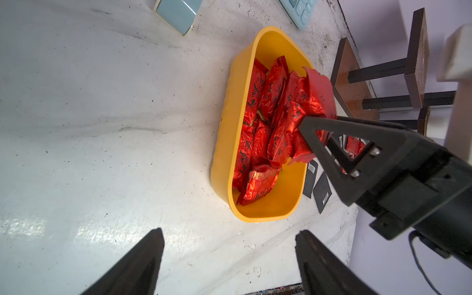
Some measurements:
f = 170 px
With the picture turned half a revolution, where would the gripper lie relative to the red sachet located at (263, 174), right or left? right
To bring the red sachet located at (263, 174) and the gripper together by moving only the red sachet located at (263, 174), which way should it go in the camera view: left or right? left
